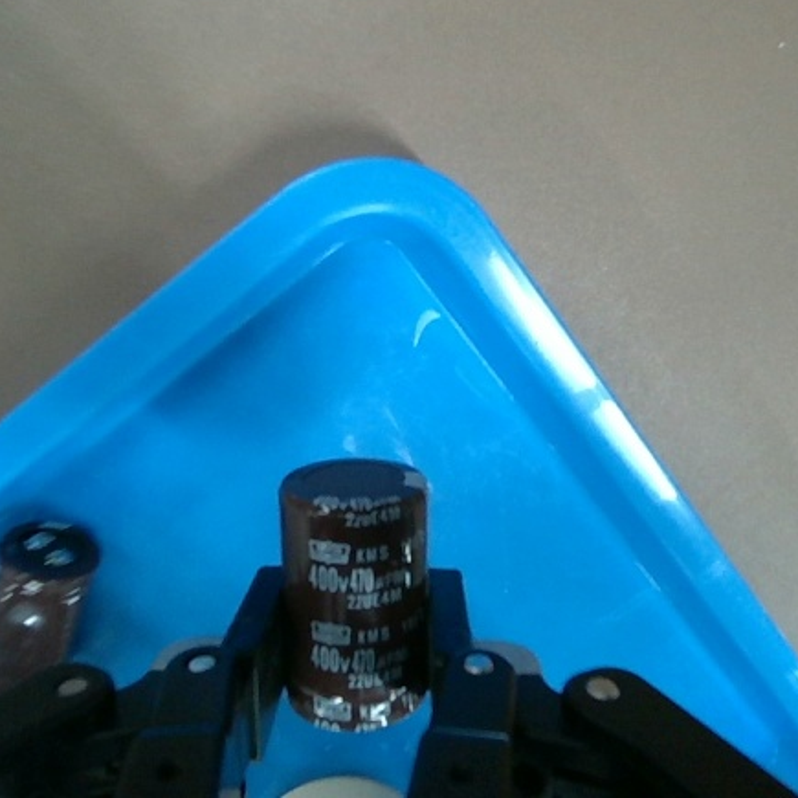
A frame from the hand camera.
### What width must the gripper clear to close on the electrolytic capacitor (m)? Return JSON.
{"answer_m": 0.027}

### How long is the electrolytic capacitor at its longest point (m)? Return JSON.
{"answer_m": 0.051}

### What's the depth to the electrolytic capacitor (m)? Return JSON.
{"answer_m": 0.127}

